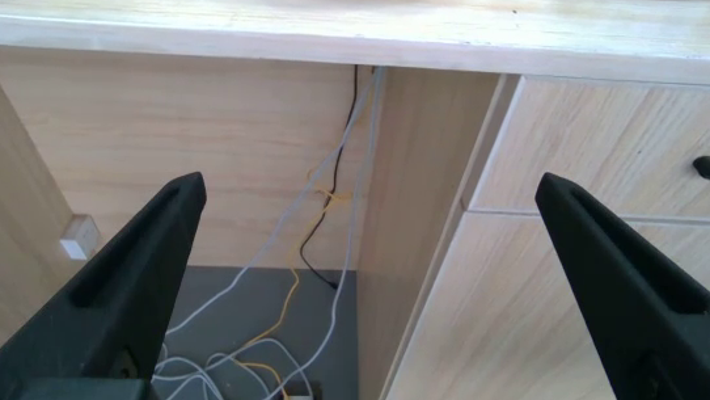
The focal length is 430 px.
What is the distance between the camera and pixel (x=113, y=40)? 21.9 cm.
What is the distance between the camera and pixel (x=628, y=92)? 24.5 cm.
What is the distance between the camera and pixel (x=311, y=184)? 101.9 cm.
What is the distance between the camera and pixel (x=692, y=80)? 23.7 cm.
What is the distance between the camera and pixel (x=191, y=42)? 23.2 cm.
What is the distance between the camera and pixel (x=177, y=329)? 111.2 cm.
